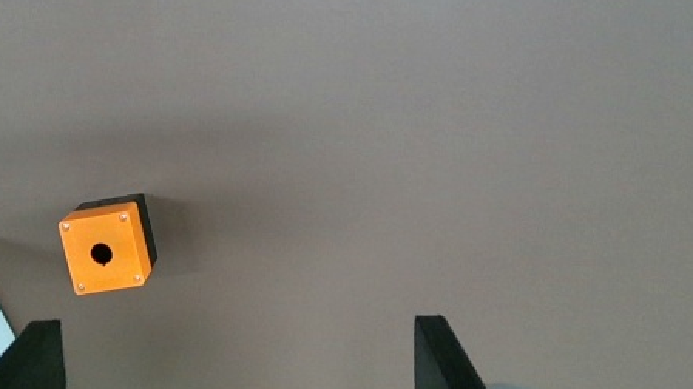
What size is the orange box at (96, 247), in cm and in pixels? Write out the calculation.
Actual span ≈ 8.5 cm
Opposite edges: (65, 254), (151, 236)
Span in pixels = √((151 - 65)² + (254 - 236)²) = 88 px
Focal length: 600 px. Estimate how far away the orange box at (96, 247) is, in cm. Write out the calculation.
Depth = focal length × actual span / span in pixels = 600 × 8.5 / 88 = 58.0 cm
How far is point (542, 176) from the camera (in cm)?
62.7
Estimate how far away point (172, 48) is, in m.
0.62
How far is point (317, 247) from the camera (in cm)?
64.7
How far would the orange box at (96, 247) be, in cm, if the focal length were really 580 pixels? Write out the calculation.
Depth = focal length × actual span / span in pixels = 580 × 8.5 / 88 = 56.0 cm
